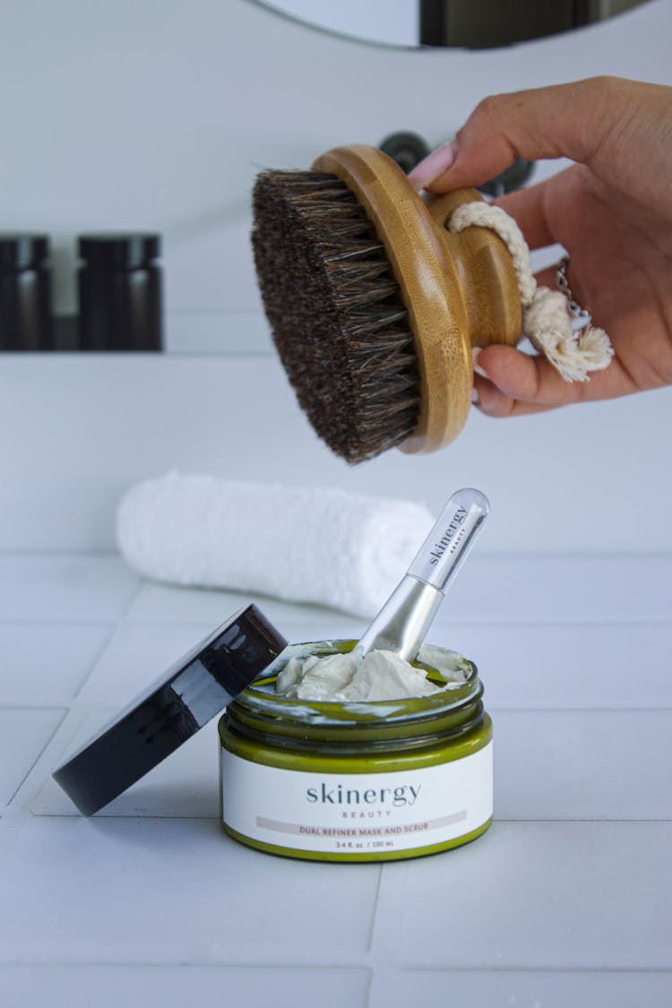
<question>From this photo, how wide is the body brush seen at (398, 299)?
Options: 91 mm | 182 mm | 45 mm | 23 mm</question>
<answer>91 mm</answer>
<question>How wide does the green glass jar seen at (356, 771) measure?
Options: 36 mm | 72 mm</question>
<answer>72 mm</answer>
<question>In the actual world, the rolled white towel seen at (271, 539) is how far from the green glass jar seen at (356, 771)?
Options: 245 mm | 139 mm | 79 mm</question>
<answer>245 mm</answer>
